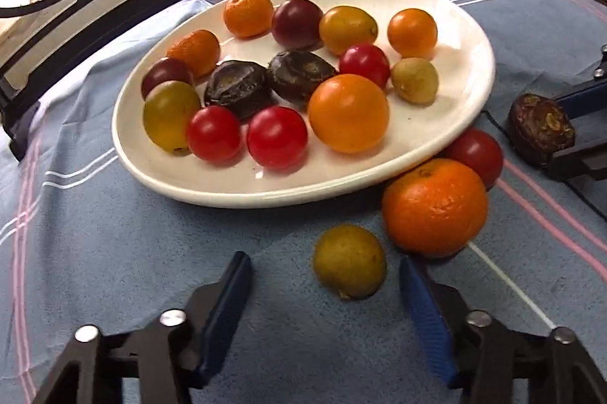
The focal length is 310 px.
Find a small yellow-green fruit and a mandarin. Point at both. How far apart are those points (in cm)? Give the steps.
Small yellow-green fruit: pixel (350, 261), depth: about 10.7 cm
Mandarin: pixel (435, 208), depth: about 10.3 cm
Gap across the image: about 3.5 cm
Depth gap = 10.7 - 10.3 = 0.4 cm
Total distance = sqrt(gap across the image^2 + depth gap^2) = sqrt(3.5^2 + 0.4^2) = 3.5 cm
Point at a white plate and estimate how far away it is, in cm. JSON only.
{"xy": [455, 18], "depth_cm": 18.6}
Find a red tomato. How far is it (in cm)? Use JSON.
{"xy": [475, 156], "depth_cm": 12.3}
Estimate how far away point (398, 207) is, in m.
0.110
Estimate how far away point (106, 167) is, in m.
0.190
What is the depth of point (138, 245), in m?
0.144
